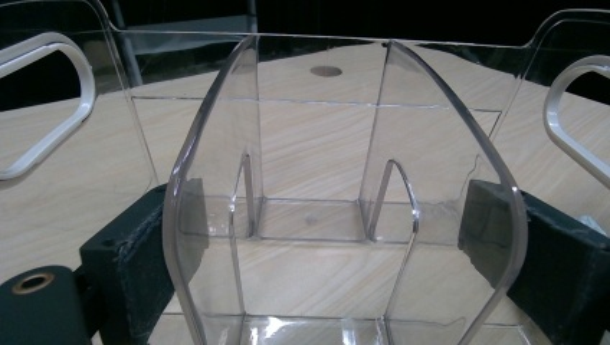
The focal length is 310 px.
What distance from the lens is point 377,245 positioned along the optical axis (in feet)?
0.718

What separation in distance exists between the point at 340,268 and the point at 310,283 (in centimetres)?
2.3

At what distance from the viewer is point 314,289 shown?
0.191 meters

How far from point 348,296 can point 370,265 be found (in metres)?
0.028

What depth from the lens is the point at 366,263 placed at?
207mm

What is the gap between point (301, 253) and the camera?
0.698ft

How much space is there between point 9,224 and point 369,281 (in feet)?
0.843

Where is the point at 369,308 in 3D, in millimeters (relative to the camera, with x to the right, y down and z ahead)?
(37, 80, 183)

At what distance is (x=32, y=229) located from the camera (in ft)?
0.725

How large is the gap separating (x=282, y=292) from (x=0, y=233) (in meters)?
0.204

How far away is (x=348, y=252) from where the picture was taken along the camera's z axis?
8.44 inches

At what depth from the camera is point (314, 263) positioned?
206mm

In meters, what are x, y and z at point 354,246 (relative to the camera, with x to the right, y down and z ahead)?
(0.034, 0.051, 0.218)

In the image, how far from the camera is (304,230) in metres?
0.229

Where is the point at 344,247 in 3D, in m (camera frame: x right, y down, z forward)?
(0.027, 0.052, 0.217)

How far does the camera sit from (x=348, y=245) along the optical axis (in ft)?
0.717

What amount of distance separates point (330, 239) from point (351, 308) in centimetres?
5.2
